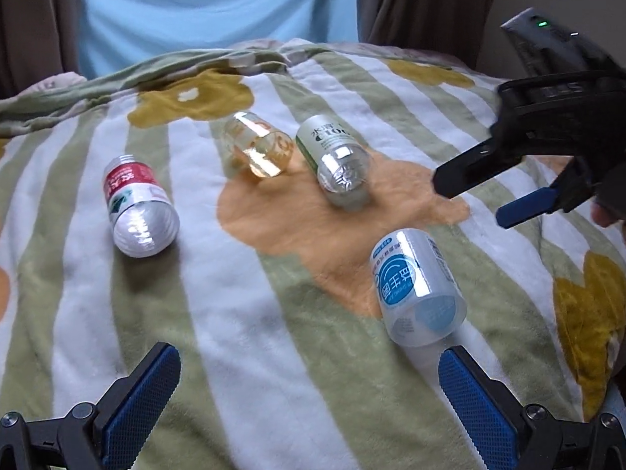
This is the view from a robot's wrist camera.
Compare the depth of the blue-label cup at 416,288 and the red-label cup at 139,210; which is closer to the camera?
I'd say the blue-label cup.
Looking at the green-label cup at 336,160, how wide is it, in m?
It measures about 0.062m.
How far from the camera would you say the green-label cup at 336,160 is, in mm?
It's 327mm away.
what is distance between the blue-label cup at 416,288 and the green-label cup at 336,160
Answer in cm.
~19.0cm
